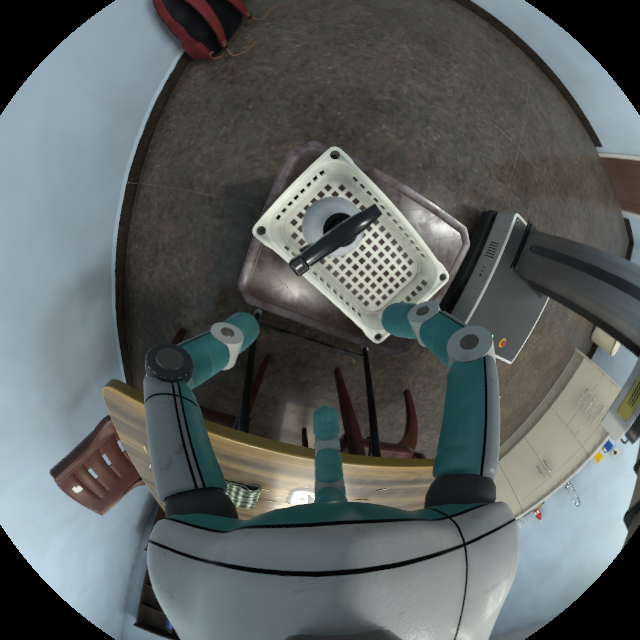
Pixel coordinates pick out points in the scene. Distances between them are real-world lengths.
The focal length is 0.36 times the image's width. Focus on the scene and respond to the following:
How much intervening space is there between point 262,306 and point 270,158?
650 millimetres

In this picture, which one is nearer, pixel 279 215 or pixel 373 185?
pixel 373 185

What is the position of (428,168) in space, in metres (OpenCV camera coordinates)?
(0.443, -0.619, 0.718)

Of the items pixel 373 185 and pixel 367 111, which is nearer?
pixel 373 185

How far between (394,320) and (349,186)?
318 mm

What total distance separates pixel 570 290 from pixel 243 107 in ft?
4.350

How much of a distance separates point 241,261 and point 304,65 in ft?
2.981

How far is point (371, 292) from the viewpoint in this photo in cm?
42.0

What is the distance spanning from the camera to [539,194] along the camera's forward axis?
0.707 m

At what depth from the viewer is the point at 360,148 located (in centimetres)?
69.2

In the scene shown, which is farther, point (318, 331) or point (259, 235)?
point (318, 331)

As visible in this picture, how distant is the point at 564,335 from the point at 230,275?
8.103ft

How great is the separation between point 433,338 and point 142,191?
1197mm

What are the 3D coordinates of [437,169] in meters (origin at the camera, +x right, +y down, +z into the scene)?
(0.487, -0.624, 0.717)

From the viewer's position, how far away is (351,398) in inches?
47.71

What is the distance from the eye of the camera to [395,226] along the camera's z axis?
14.00 inches

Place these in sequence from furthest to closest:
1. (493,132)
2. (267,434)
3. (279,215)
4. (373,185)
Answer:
1. (267,434)
2. (493,132)
3. (279,215)
4. (373,185)

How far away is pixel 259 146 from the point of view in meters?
0.676

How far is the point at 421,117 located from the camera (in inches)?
24.17

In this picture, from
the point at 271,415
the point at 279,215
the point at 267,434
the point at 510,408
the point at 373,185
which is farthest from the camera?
the point at 510,408

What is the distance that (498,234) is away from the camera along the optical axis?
64.3cm

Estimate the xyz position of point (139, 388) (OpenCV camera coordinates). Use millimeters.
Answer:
(-1241, 471, 1181)

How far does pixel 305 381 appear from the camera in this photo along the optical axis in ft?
3.762
